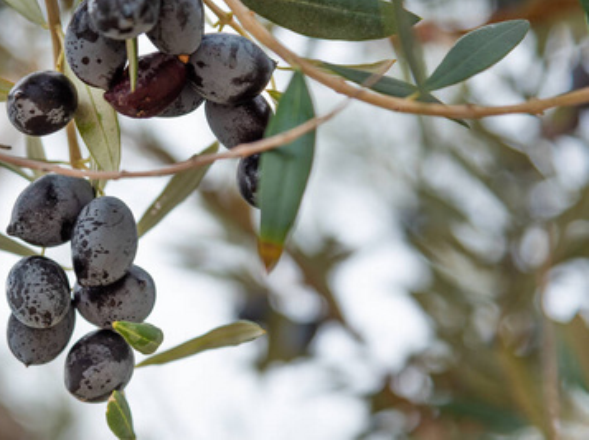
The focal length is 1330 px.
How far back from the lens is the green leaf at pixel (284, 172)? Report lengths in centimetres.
about 27 centimetres

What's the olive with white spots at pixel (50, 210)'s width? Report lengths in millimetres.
about 16 millimetres

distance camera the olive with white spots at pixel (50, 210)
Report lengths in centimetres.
about 32 centimetres

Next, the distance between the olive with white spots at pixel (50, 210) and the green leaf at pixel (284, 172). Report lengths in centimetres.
about 7 centimetres

